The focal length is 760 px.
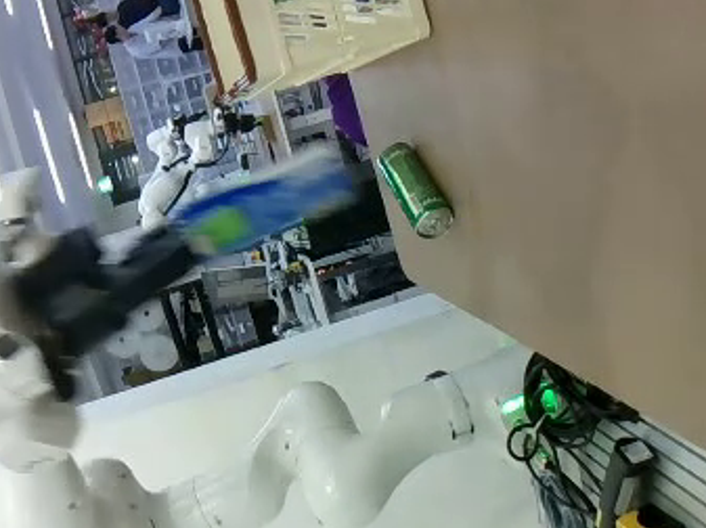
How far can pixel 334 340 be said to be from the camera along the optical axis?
6.550ft

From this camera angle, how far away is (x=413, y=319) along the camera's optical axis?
1.971 metres

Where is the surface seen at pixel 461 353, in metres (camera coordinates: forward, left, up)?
(2.006, -0.294, -0.238)

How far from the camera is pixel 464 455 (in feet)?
6.951

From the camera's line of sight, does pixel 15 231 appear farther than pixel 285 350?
No

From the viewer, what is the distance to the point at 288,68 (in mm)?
767

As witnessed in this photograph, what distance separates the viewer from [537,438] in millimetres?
993

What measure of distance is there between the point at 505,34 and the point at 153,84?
6808mm

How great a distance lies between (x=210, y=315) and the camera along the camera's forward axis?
490.4 cm

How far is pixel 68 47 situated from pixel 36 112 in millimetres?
909

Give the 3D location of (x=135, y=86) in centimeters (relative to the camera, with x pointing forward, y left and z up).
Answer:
(692.8, 207.9, 172.7)

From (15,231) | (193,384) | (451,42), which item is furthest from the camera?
(193,384)

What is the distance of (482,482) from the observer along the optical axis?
2148mm

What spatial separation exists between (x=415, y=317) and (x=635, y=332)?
141.2 centimetres

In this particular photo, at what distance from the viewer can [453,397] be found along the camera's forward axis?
104.9cm

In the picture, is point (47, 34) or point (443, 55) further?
point (47, 34)

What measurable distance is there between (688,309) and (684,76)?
0.166m

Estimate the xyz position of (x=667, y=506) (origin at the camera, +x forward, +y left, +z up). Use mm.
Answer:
(819, -380, -284)

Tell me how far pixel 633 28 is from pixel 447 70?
348 mm

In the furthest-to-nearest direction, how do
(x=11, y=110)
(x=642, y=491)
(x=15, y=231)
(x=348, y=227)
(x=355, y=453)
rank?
(x=11, y=110) > (x=348, y=227) > (x=355, y=453) > (x=642, y=491) > (x=15, y=231)

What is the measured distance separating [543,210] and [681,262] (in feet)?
0.652

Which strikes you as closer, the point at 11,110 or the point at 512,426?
the point at 512,426

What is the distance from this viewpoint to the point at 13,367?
0.537m
